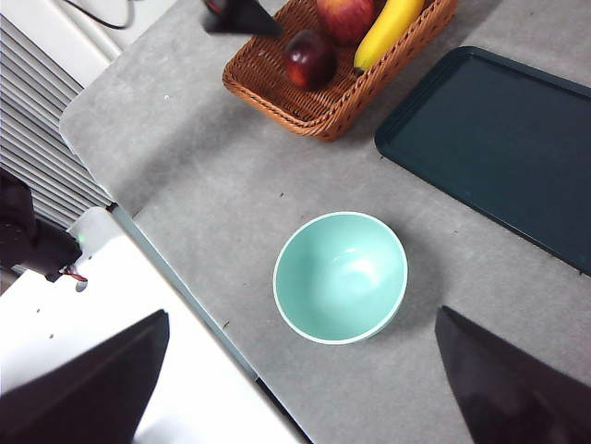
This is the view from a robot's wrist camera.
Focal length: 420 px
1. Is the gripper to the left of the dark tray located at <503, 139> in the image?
yes
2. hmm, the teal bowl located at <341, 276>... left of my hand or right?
right
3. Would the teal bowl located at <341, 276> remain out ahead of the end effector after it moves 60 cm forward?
no
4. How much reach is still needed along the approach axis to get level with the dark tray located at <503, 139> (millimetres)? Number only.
311
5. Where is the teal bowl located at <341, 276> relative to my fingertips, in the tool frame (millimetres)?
right: 37 / down: 127 / forward: 257
